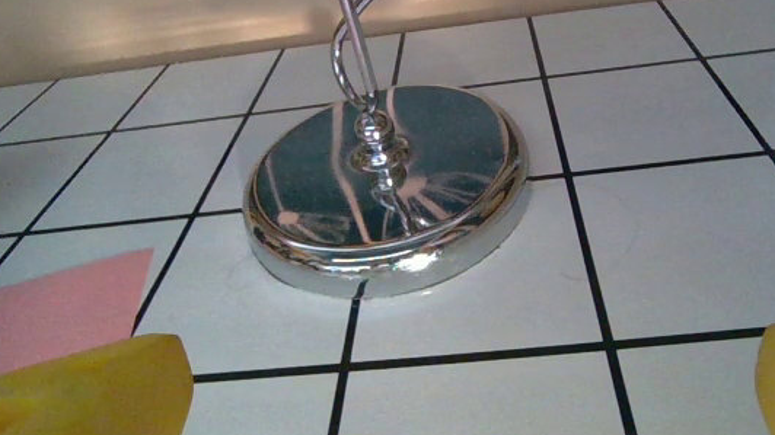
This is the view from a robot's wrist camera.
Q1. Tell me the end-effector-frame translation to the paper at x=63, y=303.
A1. 188 millimeters left, 114 millimeters down, 140 millimeters forward

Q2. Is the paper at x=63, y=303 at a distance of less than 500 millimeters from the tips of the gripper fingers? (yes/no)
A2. Yes

